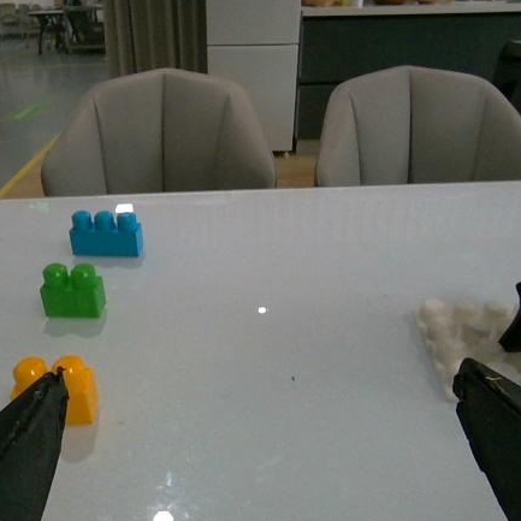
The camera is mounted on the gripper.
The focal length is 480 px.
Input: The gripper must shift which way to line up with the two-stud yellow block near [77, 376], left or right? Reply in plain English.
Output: To center on the two-stud yellow block near [77, 376], the arm must translate left.
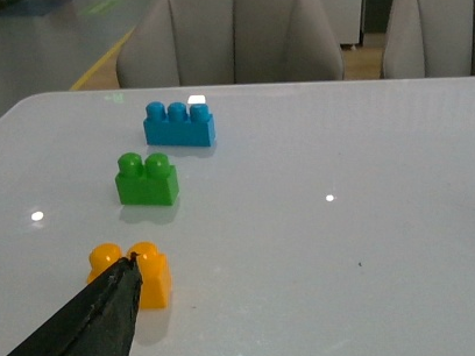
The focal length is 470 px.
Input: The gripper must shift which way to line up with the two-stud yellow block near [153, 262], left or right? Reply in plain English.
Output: To center on the two-stud yellow block near [153, 262], the arm must translate left.
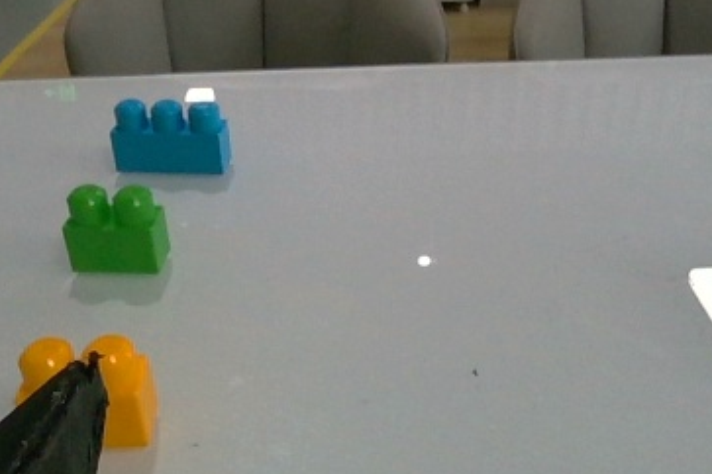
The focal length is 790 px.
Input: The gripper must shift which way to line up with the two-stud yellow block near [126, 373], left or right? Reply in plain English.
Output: To center on the two-stud yellow block near [126, 373], the arm must translate left.
